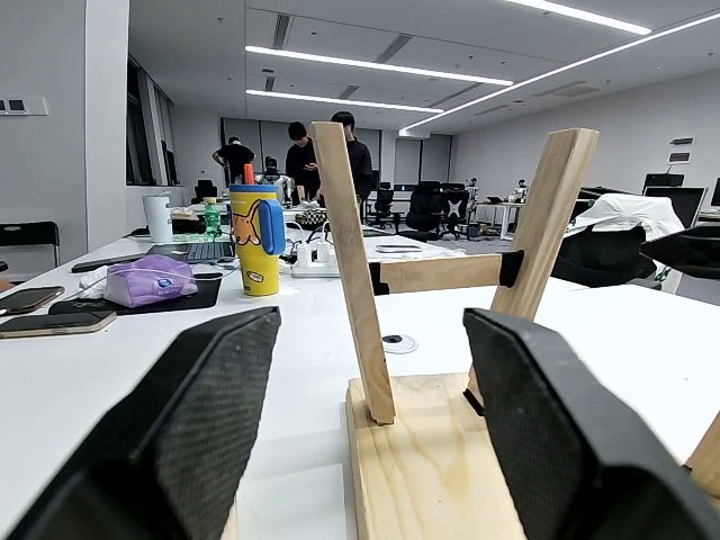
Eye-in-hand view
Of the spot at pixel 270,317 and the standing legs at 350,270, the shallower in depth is the spot at pixel 270,317.
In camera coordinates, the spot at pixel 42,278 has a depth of 766 millimeters.
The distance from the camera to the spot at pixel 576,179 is 240 millimeters.
